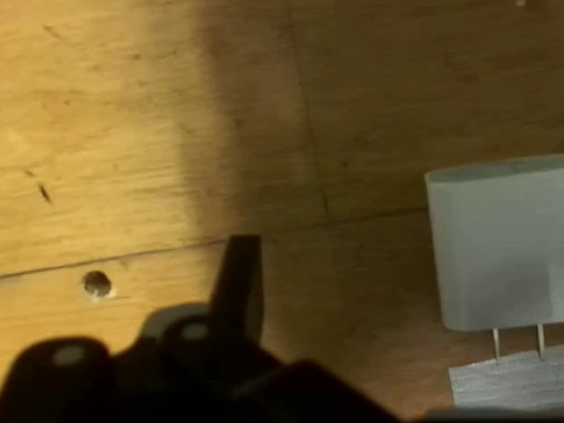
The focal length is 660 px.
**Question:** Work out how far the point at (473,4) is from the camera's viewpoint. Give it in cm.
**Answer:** Its depth is about 18.3 centimeters.

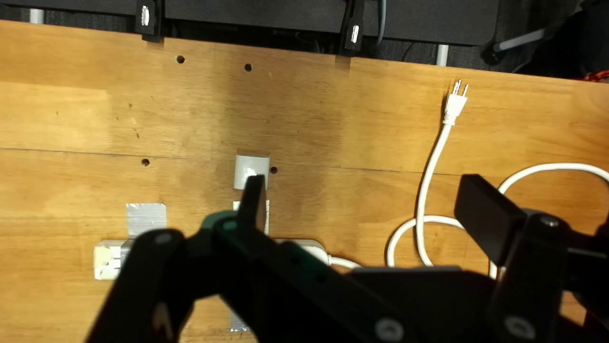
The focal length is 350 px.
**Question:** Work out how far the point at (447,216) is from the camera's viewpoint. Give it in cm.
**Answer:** Its depth is about 50.0 centimeters.

